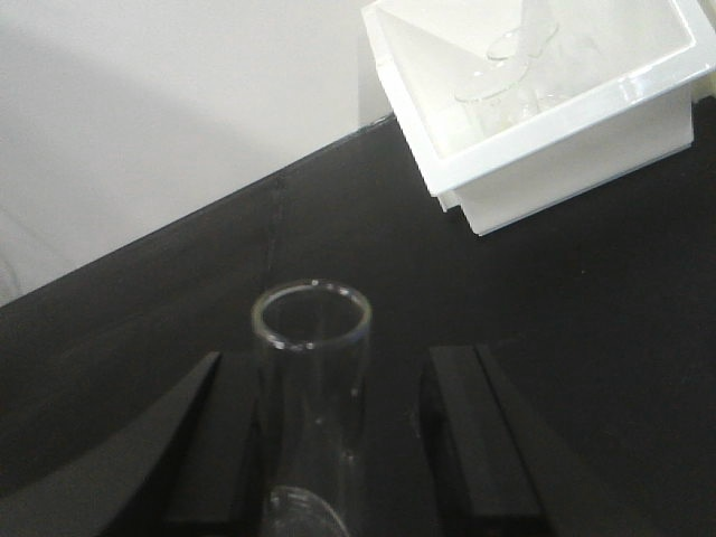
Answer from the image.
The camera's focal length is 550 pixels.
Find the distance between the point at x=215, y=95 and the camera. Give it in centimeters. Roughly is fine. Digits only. 56
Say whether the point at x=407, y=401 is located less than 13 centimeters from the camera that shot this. no
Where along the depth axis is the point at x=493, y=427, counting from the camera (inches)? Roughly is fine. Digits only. 3
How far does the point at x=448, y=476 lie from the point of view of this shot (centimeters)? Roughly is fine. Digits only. 8
